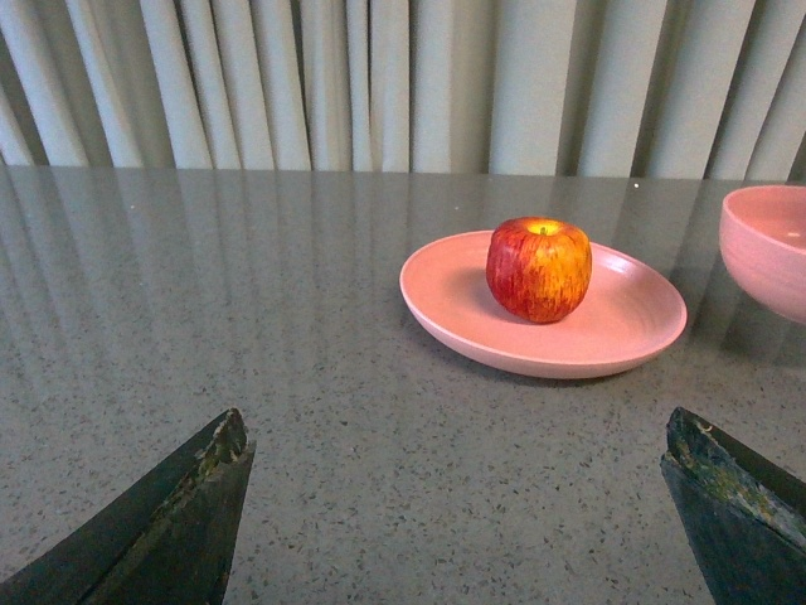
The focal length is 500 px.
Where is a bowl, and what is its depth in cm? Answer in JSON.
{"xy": [768, 277], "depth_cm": 28.0}
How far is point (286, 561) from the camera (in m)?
0.197
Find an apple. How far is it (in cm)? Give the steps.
Pixel: (538, 257)
Opposite edges: (488, 256), (588, 281)
Span in the image = √((588 - 488)² + (281 - 256)²) = 103 px
Actual span ≈ 6.8 cm
Depth = focal length · actual span / span in the image = 500 · 6.8 / 103 = 33.0 cm
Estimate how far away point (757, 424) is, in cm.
27.3
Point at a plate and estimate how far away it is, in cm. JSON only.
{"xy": [631, 314], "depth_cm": 35.6}
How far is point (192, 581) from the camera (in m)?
0.079
